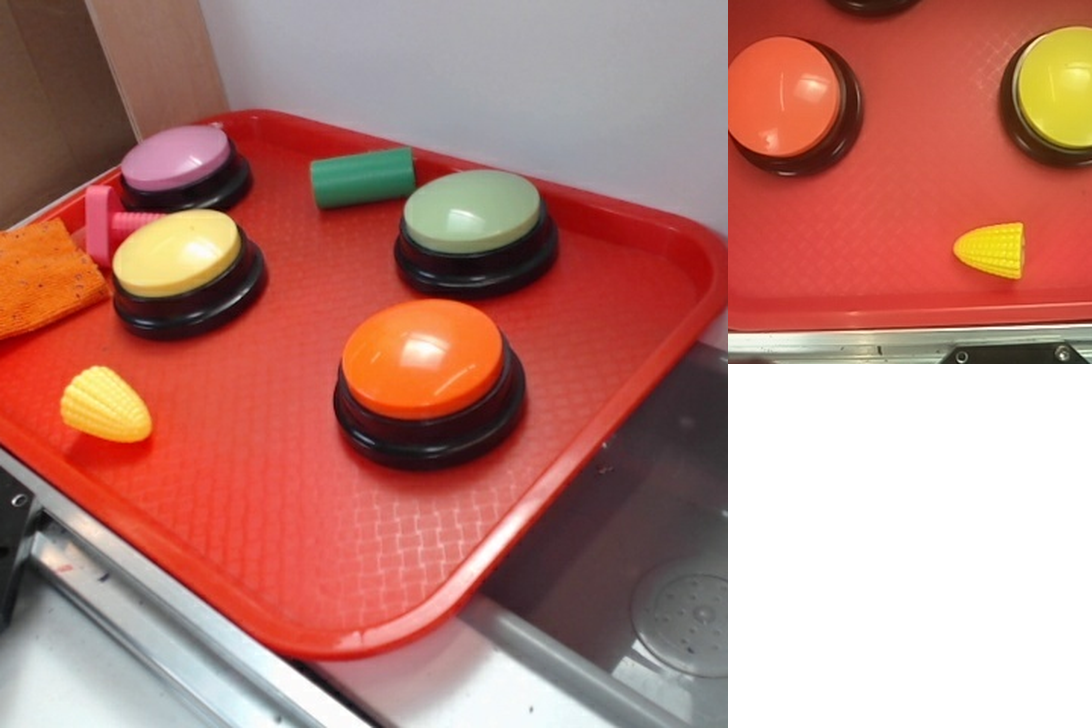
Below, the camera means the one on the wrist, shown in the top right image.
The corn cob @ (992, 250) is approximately 3 cm in width.
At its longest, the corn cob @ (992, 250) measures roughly 4 cm.
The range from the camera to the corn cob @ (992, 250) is 27 cm.
